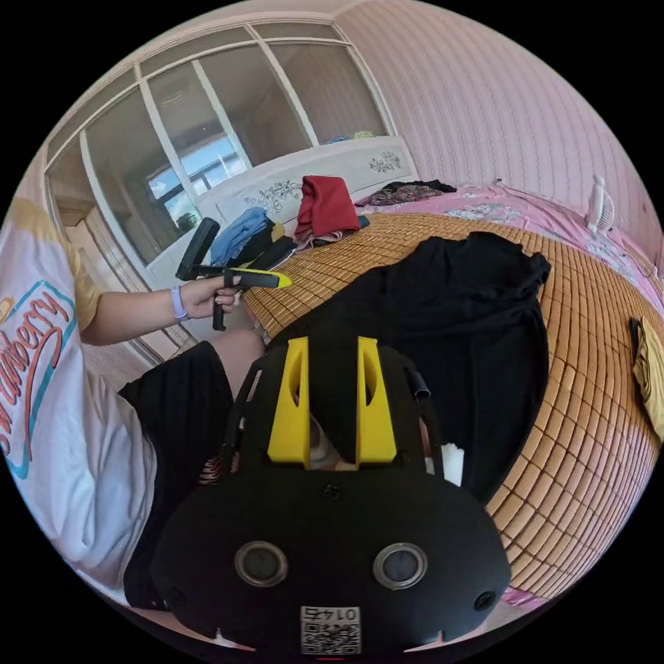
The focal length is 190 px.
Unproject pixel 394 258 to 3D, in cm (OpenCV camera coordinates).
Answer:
(16.8, -21.4, 48.6)

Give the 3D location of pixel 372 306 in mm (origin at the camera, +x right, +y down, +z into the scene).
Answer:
(77, -59, 365)

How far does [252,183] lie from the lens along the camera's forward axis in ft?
2.888

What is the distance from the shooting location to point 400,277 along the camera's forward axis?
0.396m

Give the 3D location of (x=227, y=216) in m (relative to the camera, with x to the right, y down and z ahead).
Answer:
(-0.616, -0.701, 0.902)

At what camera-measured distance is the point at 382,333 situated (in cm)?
31.1

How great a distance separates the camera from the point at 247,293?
2.308 feet

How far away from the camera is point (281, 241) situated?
0.726 metres

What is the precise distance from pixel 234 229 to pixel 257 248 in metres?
0.126

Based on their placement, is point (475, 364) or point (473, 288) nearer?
point (475, 364)

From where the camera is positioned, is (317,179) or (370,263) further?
(317,179)

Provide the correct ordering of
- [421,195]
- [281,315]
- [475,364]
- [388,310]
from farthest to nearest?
[421,195] → [281,315] → [388,310] → [475,364]

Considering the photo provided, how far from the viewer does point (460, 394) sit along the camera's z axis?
0.654 feet

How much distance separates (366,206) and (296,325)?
1.134 meters

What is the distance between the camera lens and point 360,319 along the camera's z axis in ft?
1.168

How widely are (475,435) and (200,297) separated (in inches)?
17.48

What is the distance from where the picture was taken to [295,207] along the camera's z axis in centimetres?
106.0

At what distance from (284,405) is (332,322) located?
1.019 ft

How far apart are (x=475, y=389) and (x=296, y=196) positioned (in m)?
1.336

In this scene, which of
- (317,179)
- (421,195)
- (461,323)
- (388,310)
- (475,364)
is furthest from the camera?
(421,195)

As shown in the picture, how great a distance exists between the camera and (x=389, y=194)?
40.70 inches

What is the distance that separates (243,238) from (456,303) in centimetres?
68.6

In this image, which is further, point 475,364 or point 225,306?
point 225,306
